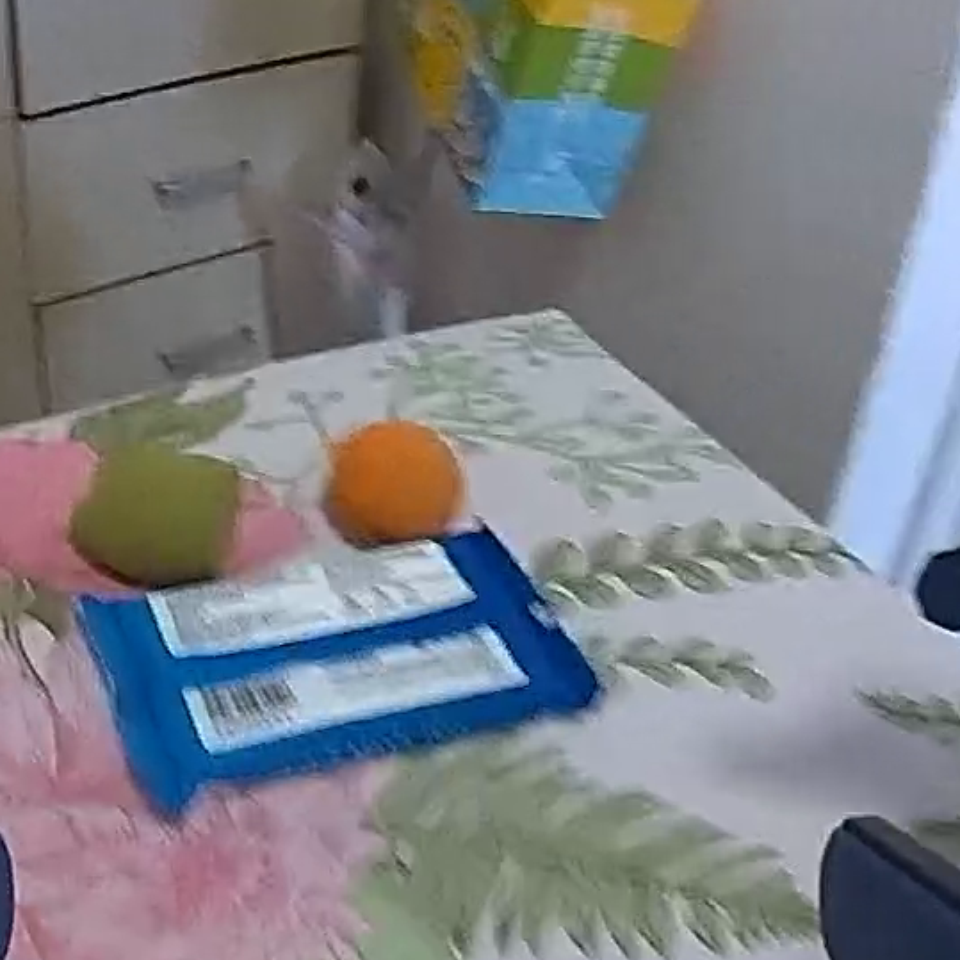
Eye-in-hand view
(1) The orange ball at (390, 480) less wide than 1.9cm?
Solution: No.
(2) Determine the distance from the orange ball at (390, 480) to the olive-green teardrop-shaped sponge at (154, 520). I need it in cm. Reply in plain English.
Solution: About 7.4cm, straight-line.
